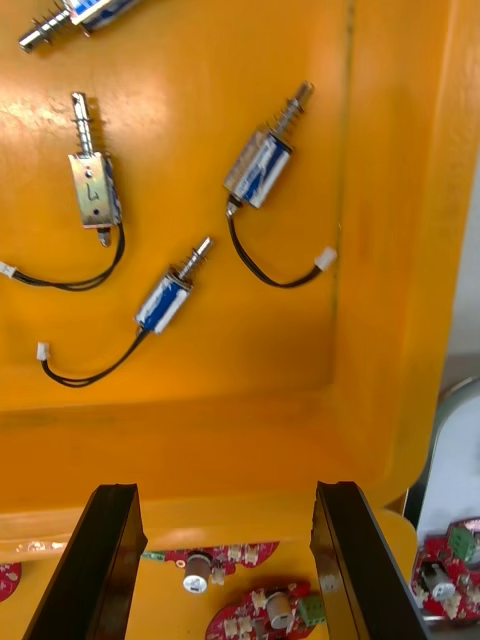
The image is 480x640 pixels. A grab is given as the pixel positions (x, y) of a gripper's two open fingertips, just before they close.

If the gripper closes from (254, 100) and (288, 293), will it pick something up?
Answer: Yes

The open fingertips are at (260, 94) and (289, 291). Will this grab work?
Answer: Yes

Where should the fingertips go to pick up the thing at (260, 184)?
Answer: [[255, 91], [286, 295]]

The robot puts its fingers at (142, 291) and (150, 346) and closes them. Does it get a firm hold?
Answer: No

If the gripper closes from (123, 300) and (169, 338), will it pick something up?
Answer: Yes

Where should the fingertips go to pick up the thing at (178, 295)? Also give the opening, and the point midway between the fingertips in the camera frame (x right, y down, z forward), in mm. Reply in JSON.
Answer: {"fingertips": [[130, 278], [193, 321]], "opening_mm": 37, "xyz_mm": [-34, -5, 195]}

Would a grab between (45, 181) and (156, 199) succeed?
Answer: Yes

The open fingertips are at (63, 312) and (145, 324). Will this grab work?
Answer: No

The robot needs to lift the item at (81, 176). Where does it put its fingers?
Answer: [[56, 198], [148, 207]]

